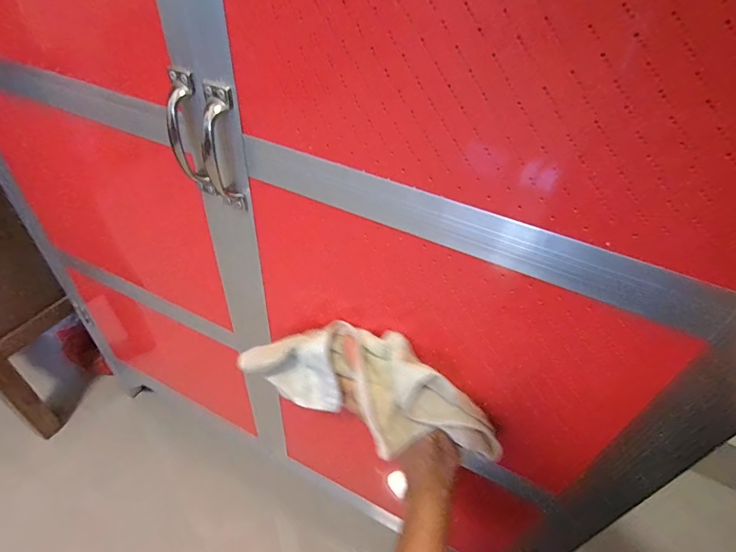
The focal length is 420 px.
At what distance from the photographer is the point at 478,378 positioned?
13.41 inches

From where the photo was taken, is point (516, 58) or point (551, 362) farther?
point (551, 362)

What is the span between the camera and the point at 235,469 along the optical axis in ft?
2.738

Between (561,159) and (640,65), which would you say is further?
(561,159)

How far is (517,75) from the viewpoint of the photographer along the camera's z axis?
197 millimetres

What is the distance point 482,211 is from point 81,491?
0.957 meters

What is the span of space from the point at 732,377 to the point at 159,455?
0.905 m

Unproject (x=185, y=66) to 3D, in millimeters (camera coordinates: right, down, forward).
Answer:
(-125, -143, 287)

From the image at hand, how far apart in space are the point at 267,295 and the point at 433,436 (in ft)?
0.649

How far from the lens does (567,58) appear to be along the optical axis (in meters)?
0.185

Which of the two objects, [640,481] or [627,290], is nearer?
[627,290]

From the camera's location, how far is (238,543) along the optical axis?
76.7 cm

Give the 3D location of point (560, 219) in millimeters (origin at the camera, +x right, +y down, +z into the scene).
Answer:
(106, -31, 231)

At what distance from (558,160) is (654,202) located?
49 millimetres

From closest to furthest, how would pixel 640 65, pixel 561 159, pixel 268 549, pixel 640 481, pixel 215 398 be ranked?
pixel 640 65
pixel 561 159
pixel 640 481
pixel 268 549
pixel 215 398

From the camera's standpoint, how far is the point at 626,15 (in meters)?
0.167

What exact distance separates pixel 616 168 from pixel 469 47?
0.299ft

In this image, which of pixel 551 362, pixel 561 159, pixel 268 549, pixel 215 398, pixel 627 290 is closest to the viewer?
pixel 561 159

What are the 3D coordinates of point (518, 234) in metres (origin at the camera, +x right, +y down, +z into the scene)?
(0.088, -0.024, 0.246)

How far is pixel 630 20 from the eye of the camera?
0.549 ft

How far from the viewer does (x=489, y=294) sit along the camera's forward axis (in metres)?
0.285

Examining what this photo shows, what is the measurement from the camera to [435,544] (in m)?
0.331

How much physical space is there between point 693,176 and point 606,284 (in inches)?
2.85
